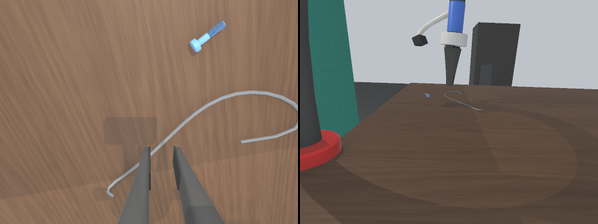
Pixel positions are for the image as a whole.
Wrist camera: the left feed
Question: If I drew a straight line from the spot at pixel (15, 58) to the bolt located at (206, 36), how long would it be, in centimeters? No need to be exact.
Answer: 18 centimeters

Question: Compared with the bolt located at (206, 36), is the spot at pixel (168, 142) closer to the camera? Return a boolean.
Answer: False

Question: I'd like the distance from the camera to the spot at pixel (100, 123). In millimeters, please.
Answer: 186 millimeters

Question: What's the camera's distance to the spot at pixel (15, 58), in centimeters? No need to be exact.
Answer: 16 centimeters

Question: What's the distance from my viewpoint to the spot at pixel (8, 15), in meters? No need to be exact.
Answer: 0.14 meters

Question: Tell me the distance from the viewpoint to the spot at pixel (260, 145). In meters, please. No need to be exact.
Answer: 0.20 meters

